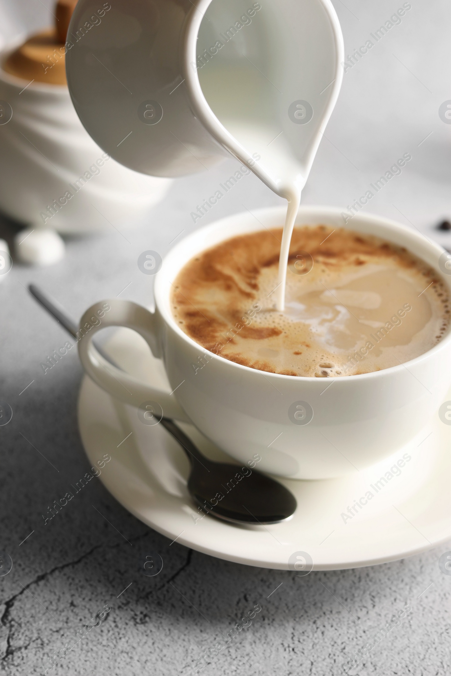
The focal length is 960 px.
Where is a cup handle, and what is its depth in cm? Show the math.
Location: (114, 373)
Edge pixels: (95, 304), (165, 416)
Size in the image = √((165 − 95)² + (416 − 304)²) = 132 px
True size ≈ 4.0 cm
Depth = focal length × true size ÷ size in the image = 960 × 4.0 ÷ 132 = 29.1 cm
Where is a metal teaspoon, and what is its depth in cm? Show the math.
Location: (207, 472)
Edge pixels: (28, 288), (270, 523)
Size in the image = √((270 − 28)² + (523 − 288)²) = 337 px
True size ≈ 9.8 cm
Depth = focal length × true size ÷ size in the image = 960 × 9.8 ÷ 337 = 27.9 cm
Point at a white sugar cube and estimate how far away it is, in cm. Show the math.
Location: (38, 247)
Edge pixels: (14, 245), (64, 249)
Size in the image = √((64 − 14)² + (249 − 245)²) = 50 px
True size ≈ 2.2 cm
Depth = focal length × true size ÷ size in the image = 960 × 2.2 ÷ 50 = 42.2 cm
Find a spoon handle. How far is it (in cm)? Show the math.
Location: (73, 333)
Edge pixels: (30, 285), (205, 468)
Size in the image = √((205 − 30)² + (468 − 285)²) = 253 px
True size ≈ 8.4 cm
Depth = focal length × true size ÷ size in the image = 960 × 8.4 ÷ 253 = 31.9 cm
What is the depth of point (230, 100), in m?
0.280
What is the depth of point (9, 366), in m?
0.348
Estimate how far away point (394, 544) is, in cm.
25.9
